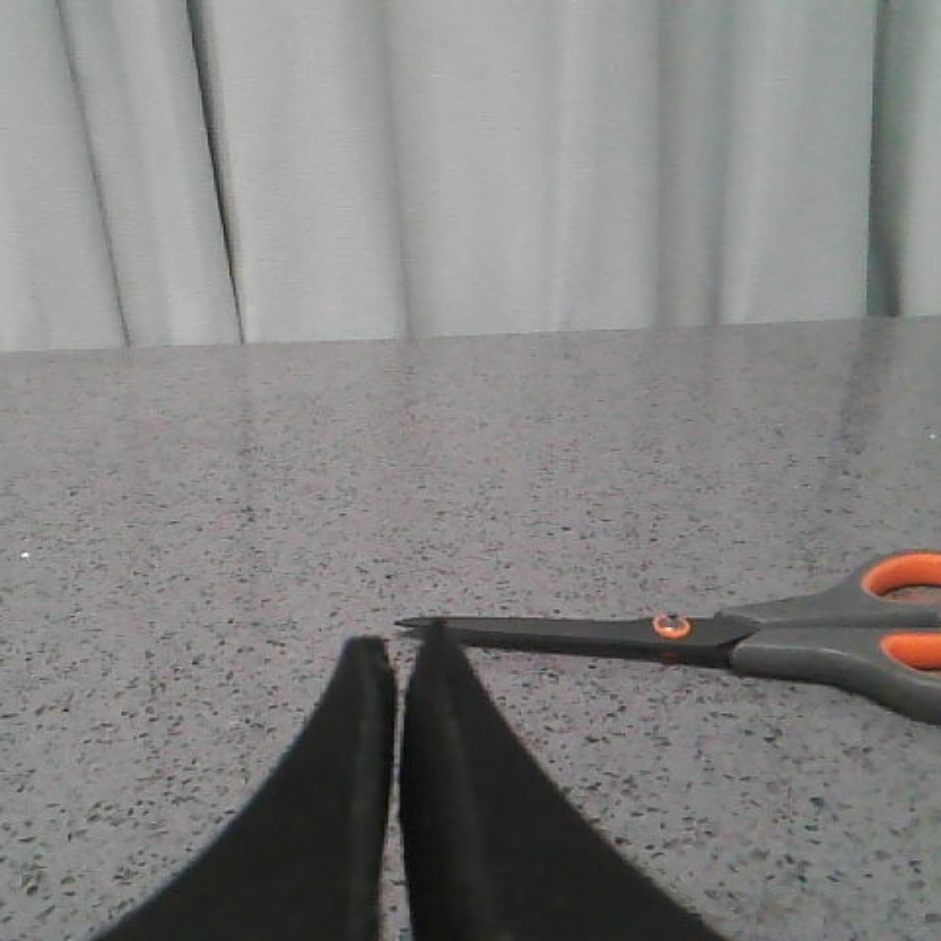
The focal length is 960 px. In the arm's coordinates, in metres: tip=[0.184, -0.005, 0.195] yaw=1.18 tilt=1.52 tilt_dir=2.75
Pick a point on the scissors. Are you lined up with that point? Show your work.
Scissors: at (867, 638)
Spot straight below the gripper: below the image
Gap right in the image ≈ 0.132 m
Gap up in the image ≈ 0.131 m
Image right, in the arm's axes = (cos(yaw), sin(yaw)) = (cos(1.18), sin(1.18)) = (0.381, 0.925)
Image up, in the arm's axes = (-sin(yaw), cos(yaw)) = (-0.925, 0.381)
Move = gap right × image right + gap up × image up = 0.132 × (0.381, 0.925) + 0.131 × (-0.925, 0.381) = (-0.071, 0.172) m
Target = tip + move = (0.184, -0.005) + (-0.071, 0.172) = (0.113, 0.167) m
Length of the move = √((-0.071)² + 0.172²) = 0.186 m
Lined up (within 0.02 m)? 0.186 ≥ 0.02, so no
